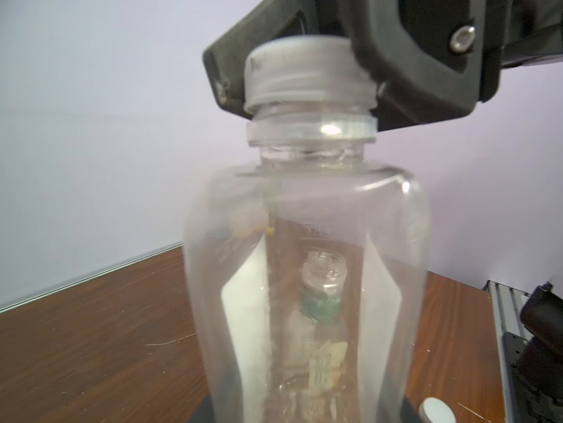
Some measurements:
Is the surface at column 507, row 273 at less than 40 inches from the camera? (yes/no) Answer: yes
Judging from the image, how far is the surface at column 90, row 24 from the surface at column 436, row 385? Answer: Roughly 31 inches.
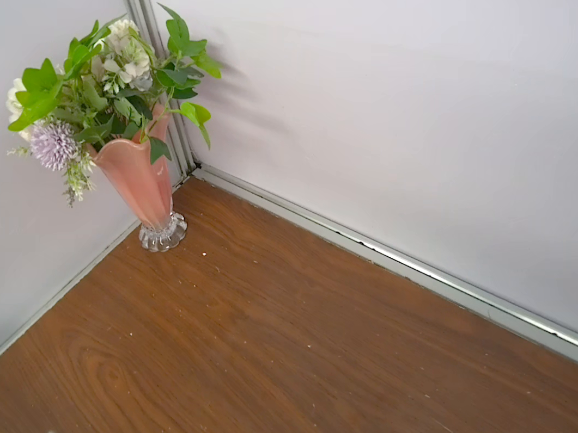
Is the surface at column 214, row 175 at less than 20 inches from the camera? (yes/no) Answer: no
Judging from the image, how far is the surface at column 406, row 348 from the surface at column 271, row 62? Answer: Roughly 16 inches.
